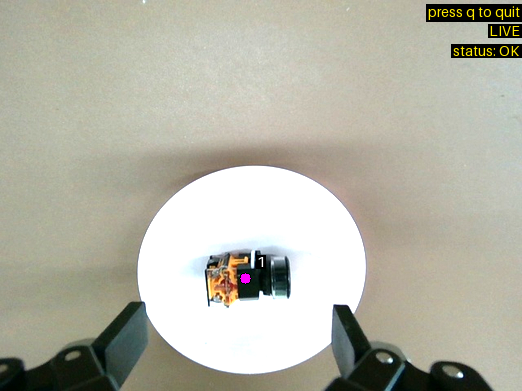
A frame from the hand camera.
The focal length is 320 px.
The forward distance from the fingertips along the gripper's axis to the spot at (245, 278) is 8 cm.
